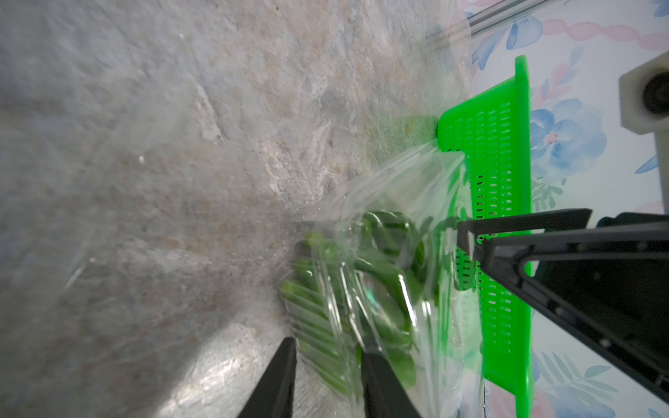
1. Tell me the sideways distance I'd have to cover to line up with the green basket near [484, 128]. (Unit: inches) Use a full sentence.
To line the gripper up with the green basket near [484, 128], it needs to move 6.9 in right.
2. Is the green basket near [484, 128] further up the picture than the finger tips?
Yes.
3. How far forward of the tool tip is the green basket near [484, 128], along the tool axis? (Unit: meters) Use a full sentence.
Depth-wise, along the approach, the green basket near [484, 128] lies in front of the fingers by 0.213 m.
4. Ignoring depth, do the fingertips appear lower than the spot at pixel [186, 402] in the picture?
No.
